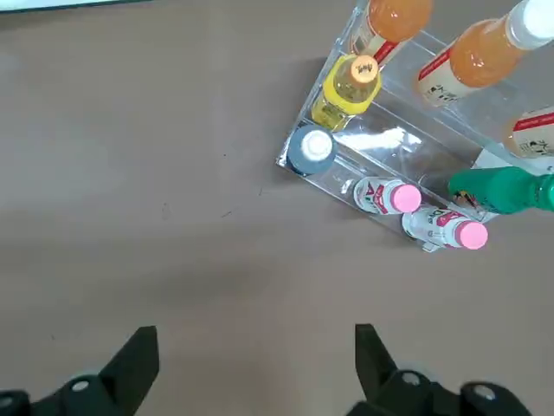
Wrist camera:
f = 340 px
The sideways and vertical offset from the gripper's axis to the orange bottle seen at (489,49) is 20.2 centimetres to the right and 18.2 centimetres up.
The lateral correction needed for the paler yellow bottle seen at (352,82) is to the right.
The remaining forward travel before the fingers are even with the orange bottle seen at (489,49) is 17.3 centimetres.
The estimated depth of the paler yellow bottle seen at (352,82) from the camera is 34.7 centimetres.
